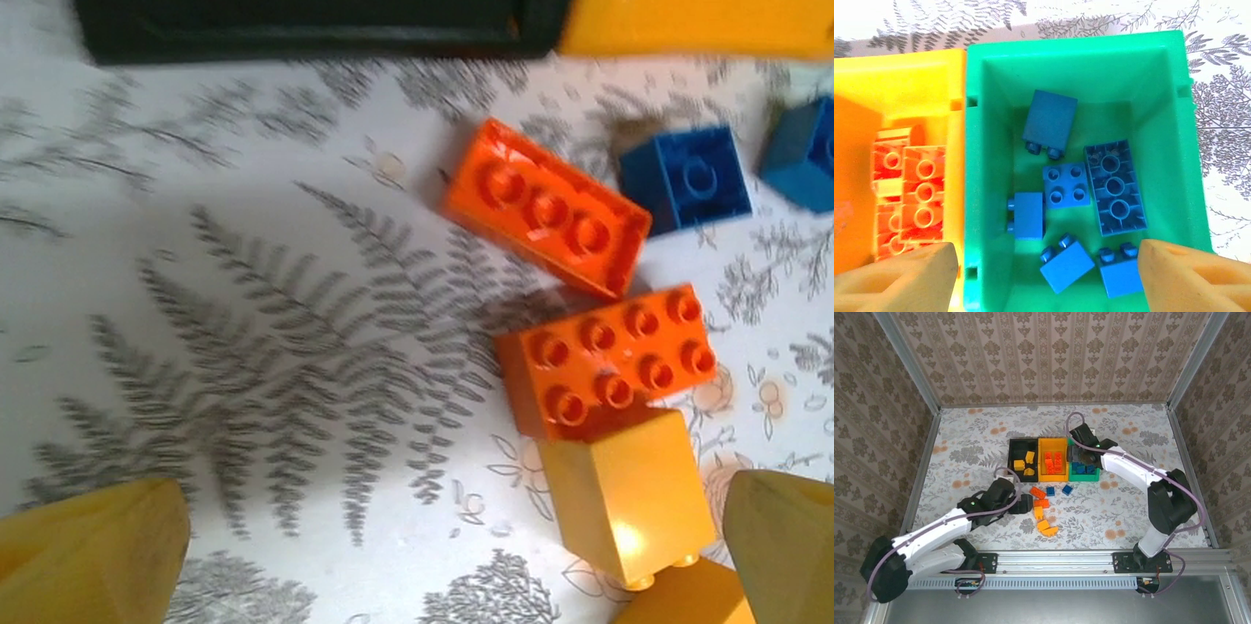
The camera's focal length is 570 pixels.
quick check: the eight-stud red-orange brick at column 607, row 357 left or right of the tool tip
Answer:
right
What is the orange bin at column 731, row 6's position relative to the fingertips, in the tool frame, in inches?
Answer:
3.4 to the right, 3.0 up, 4.9 forward
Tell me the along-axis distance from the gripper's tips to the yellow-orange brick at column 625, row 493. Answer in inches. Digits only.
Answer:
1.7
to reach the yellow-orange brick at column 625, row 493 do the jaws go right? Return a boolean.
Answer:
True
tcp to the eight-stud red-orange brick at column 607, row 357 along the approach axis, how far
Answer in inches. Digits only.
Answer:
2.9
